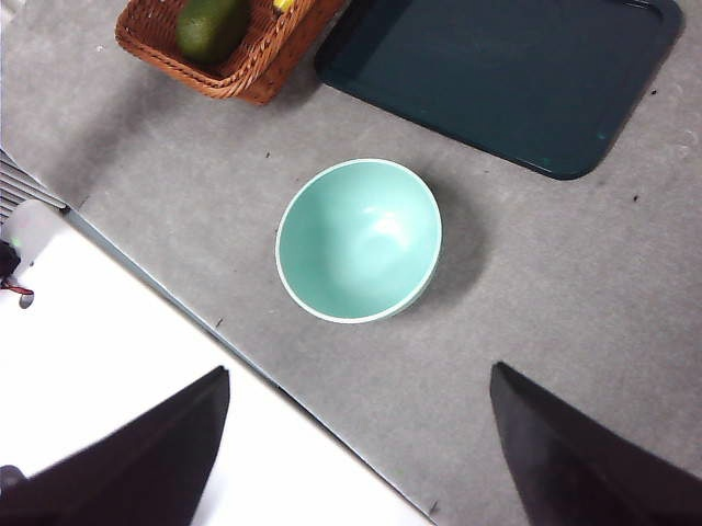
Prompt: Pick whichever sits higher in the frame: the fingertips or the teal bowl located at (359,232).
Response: The teal bowl located at (359,232)

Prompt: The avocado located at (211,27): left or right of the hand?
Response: Left

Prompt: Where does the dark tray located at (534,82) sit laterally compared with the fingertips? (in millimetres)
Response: Right: 136 millimetres

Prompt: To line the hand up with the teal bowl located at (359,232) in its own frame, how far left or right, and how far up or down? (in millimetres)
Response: Left: 1 millimetre; down: 49 millimetres

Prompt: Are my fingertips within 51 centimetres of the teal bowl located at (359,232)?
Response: Yep

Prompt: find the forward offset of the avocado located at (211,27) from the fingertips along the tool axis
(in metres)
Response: 0.397 metres

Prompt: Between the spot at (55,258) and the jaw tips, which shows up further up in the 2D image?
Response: The spot at (55,258)

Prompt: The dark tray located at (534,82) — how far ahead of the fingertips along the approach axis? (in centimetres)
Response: 30.6 centimetres

